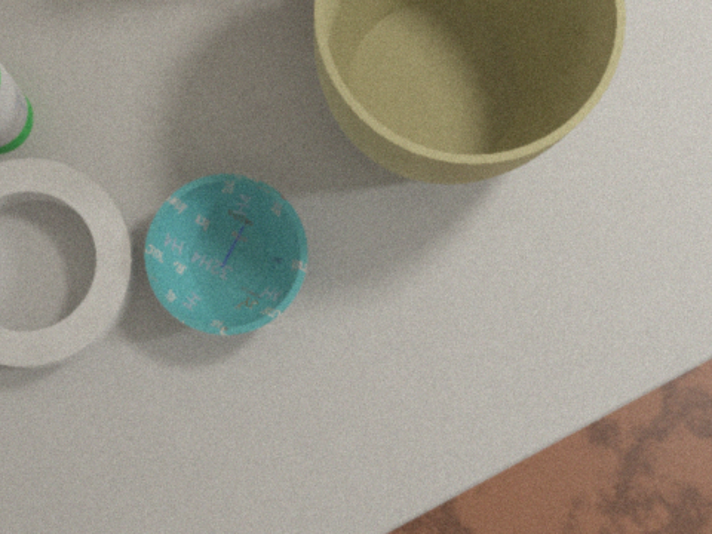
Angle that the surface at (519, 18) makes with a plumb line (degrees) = 19
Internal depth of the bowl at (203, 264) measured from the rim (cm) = 2.7
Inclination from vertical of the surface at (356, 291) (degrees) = 90
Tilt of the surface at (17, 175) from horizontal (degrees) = 0
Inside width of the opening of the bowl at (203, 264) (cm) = 7.8
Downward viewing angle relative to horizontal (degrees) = 81
